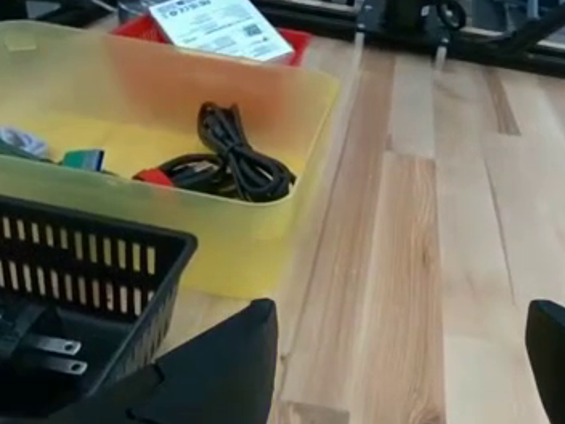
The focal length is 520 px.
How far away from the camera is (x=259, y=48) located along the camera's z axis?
0.461 meters

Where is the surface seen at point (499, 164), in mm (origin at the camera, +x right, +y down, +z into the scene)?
(190, -42, 435)

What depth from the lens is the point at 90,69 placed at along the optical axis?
430 mm

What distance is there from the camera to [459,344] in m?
0.262

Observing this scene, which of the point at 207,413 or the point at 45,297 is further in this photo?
the point at 45,297

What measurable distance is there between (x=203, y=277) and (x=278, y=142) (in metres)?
0.172

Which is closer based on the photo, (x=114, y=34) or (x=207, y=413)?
(x=207, y=413)

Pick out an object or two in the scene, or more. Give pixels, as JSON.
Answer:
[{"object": "black cord", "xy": [225, 171]}]

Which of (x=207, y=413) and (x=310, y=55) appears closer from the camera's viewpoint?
(x=207, y=413)

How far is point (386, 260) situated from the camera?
1.041 feet

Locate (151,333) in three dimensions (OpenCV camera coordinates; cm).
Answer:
(-5.0, 4.7, 20.9)

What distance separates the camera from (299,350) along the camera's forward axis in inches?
10.10

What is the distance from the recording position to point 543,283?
1.003 feet

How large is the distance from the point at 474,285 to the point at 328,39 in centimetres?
47.2

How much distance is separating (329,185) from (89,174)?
0.602 ft

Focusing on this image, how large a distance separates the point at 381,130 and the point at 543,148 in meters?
0.159

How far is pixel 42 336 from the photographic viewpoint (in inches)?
8.85

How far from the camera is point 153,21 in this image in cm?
49.7
